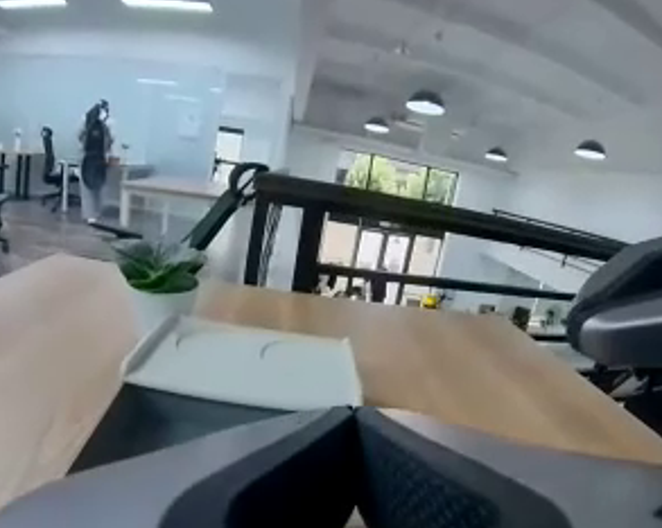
[request] hey which is further back, point (x=495, y=7) or point (x=608, y=310)
[reply] Point (x=495, y=7).
[request] Next: point (x=331, y=152) or point (x=236, y=102), which is closer to the camera?
[reply] Point (x=236, y=102).
[request] What distance separates point (x=236, y=102) from point (x=511, y=192)? Write numbers in words.
[reply] Five hundred seventy-three centimetres.
[request] how far past point (x=394, y=432) is point (x=511, y=192), depth-wise
Write numbers in words.
[reply] Six hundred fifty-three centimetres.
[request] What's the distance between point (x=394, y=432) and point (x=495, y=7)? Write numbers in words.
[reply] Five hundred fifteen centimetres.
[request] how far point (x=93, y=384) from point (x=331, y=152)
Write numbers in words.
[reply] Six hundred thirty-five centimetres.
